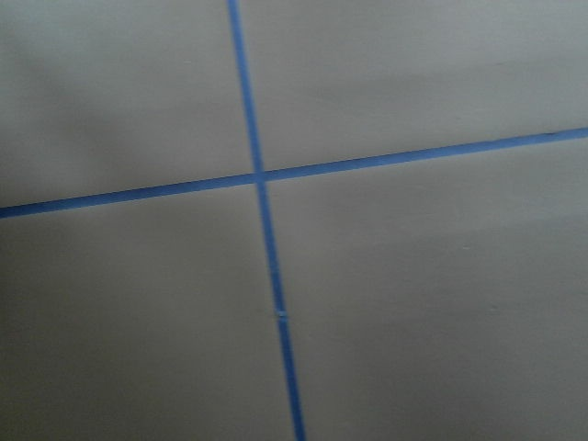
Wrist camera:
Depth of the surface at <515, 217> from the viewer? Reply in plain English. The depth of the surface at <515, 217> is 0.423 meters.
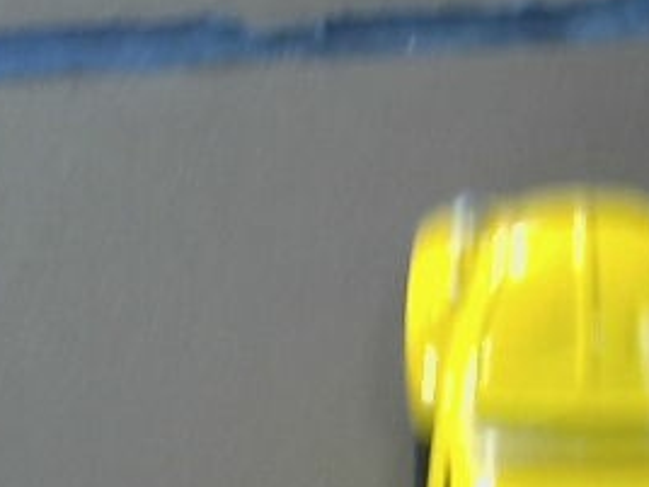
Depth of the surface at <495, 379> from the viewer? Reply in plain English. The depth of the surface at <495, 379> is 0.138 meters.
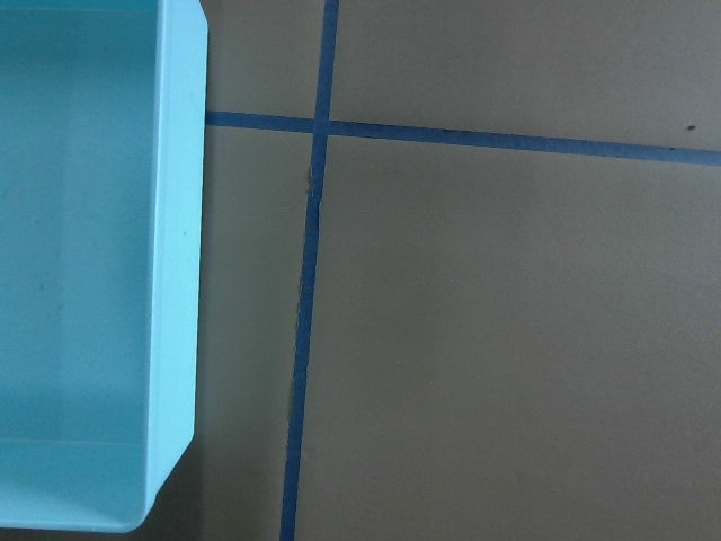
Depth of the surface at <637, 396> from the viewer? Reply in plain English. The depth of the surface at <637, 396> is 0.370 meters.
